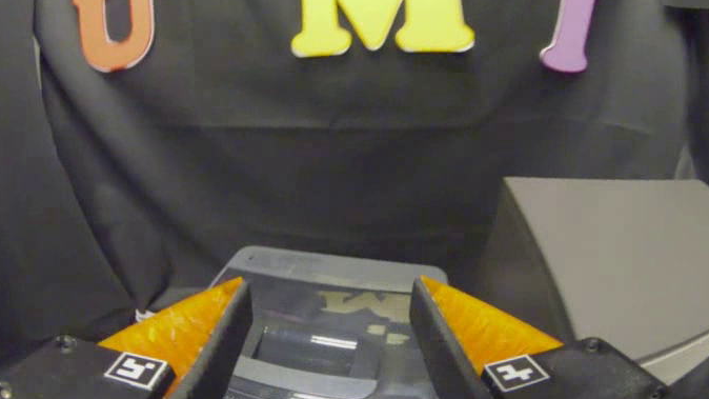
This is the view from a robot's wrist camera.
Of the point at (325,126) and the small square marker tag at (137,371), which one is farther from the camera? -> point at (325,126)
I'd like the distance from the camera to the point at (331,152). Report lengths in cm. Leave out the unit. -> 48.8
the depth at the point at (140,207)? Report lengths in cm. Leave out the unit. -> 59.4
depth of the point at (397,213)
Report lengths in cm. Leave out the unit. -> 54.0
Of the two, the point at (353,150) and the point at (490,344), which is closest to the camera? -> point at (490,344)
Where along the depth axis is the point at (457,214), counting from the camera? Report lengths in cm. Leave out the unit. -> 53.7
